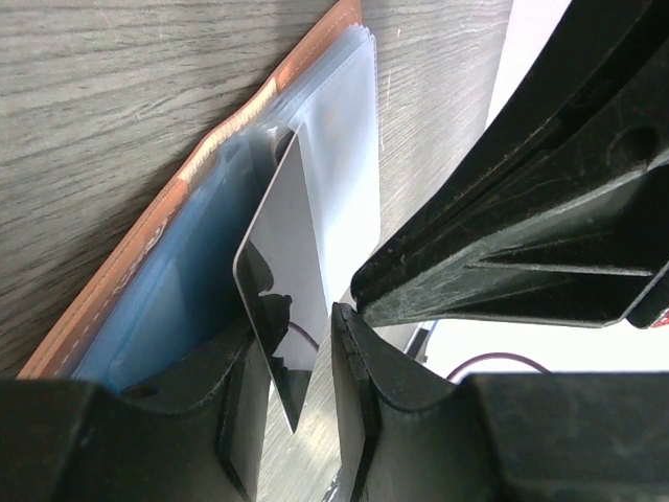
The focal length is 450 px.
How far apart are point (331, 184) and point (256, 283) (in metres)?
0.054

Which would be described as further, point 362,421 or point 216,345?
point 216,345

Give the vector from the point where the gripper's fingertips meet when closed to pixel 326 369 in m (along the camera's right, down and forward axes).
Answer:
(0.007, 0.045, 0.093)

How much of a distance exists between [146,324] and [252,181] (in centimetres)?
4.5

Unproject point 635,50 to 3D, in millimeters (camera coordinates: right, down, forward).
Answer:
(69, -46, 108)

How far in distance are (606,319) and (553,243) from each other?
0.034 meters

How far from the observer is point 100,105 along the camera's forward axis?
0.079m

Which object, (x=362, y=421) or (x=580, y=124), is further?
(x=580, y=124)

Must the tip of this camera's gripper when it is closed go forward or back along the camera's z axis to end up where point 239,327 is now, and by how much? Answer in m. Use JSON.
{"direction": "back", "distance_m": 0.038}

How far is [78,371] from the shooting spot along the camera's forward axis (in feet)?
0.245

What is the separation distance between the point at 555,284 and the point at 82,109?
13.6cm

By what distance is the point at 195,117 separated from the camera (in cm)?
10.2

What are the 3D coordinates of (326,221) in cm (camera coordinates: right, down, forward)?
(-0.3, -1.0, 15.2)

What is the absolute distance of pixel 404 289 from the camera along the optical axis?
4.92 inches

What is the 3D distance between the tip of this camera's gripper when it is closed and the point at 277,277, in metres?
0.031

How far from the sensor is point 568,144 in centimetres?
10.7

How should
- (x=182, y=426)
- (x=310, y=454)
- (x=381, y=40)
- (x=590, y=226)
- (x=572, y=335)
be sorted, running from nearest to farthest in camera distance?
(x=182, y=426) < (x=590, y=226) < (x=381, y=40) < (x=310, y=454) < (x=572, y=335)

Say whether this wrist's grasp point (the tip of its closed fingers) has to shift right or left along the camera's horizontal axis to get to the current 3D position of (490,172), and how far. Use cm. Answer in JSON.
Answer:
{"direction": "right", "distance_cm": 5.3}

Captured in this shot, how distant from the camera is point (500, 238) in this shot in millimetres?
116

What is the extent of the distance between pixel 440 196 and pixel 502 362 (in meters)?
0.649

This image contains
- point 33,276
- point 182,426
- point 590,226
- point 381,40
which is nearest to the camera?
point 182,426

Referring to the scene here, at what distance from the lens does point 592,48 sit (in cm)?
11.0

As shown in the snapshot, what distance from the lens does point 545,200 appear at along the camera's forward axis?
108 millimetres

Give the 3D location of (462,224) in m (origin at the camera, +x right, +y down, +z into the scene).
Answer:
(0.033, -0.007, 0.119)

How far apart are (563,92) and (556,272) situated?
0.053 meters

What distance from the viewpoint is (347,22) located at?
15.3 cm

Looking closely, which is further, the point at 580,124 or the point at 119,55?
the point at 580,124
